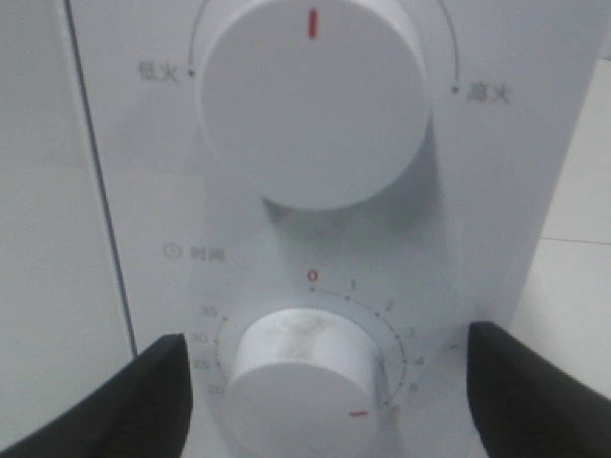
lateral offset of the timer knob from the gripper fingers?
left by 0.005m
